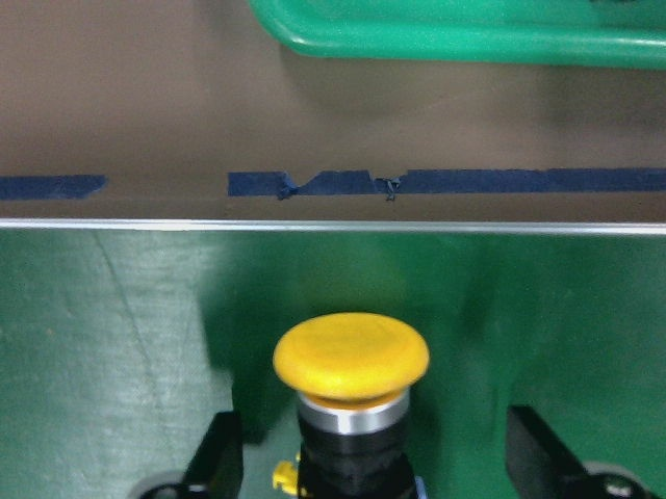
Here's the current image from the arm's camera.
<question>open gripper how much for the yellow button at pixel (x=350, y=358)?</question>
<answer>Just about 1.5 in.</answer>
